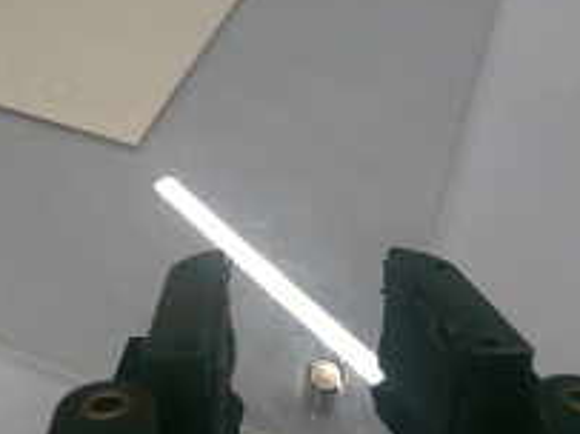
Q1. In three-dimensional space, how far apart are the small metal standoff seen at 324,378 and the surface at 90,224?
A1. Straight line: 7.6 centimetres.

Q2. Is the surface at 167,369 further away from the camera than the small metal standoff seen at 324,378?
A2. no

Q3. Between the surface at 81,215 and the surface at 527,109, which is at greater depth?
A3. The more distant is the surface at 527,109.

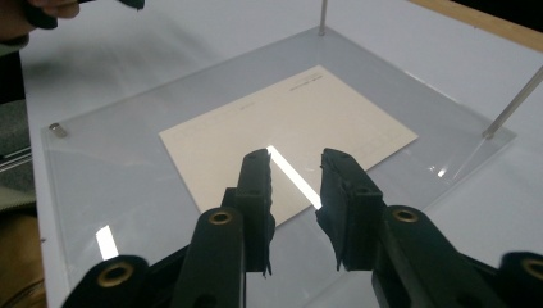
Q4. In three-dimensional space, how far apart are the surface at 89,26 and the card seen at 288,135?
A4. Straight line: 34.0 centimetres.

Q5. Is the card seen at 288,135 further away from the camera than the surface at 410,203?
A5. yes

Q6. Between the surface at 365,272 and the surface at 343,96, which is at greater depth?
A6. The more distant is the surface at 343,96.

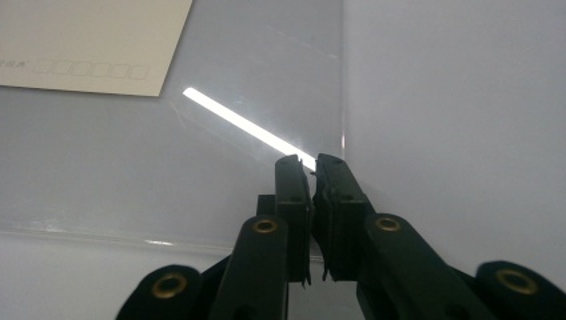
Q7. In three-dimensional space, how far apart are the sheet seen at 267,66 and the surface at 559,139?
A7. Straight line: 14.4 centimetres.

